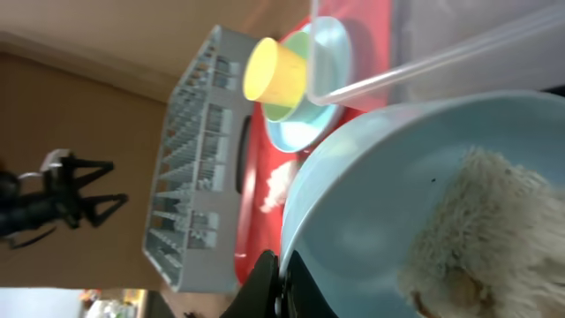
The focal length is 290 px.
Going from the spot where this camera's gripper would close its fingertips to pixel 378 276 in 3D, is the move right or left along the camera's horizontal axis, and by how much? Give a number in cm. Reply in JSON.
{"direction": "right", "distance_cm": 4.4}

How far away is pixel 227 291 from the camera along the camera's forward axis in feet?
1.560

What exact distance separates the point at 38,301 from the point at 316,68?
6.907 feet

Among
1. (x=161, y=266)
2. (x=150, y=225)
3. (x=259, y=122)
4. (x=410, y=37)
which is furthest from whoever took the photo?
(x=150, y=225)

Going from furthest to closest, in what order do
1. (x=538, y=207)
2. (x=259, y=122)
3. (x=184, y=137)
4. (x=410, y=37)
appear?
1. (x=184, y=137)
2. (x=259, y=122)
3. (x=410, y=37)
4. (x=538, y=207)

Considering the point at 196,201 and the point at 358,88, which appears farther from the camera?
the point at 196,201

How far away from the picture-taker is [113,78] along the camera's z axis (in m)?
1.037

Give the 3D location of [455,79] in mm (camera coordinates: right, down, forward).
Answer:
(103, -46, 166)

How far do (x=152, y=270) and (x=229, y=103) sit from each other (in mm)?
723

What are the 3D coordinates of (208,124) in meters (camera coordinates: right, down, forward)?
(-0.126, -0.058, 0.509)

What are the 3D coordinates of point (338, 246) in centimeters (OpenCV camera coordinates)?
(2.4, 3.6, 11.8)

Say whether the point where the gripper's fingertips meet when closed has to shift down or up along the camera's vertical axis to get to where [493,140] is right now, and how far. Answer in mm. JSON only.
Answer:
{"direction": "up", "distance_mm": 41}

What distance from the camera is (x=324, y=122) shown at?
0.349m

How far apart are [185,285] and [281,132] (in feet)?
0.919

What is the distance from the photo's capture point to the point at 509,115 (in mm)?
89

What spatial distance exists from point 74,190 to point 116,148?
1.909 feet

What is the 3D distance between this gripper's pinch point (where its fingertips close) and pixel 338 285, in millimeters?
43

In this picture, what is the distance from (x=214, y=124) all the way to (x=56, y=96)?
2.483ft

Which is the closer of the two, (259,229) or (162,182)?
(259,229)

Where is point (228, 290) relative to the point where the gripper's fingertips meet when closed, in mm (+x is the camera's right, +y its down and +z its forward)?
(-86, 185, 380)

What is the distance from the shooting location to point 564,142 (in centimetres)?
9.1

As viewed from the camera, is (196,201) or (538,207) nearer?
(538,207)

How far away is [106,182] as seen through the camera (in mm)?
946

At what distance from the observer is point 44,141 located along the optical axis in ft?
2.918

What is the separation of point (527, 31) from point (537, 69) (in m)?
0.061

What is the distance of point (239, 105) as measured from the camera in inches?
20.90

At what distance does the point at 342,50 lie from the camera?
0.344m
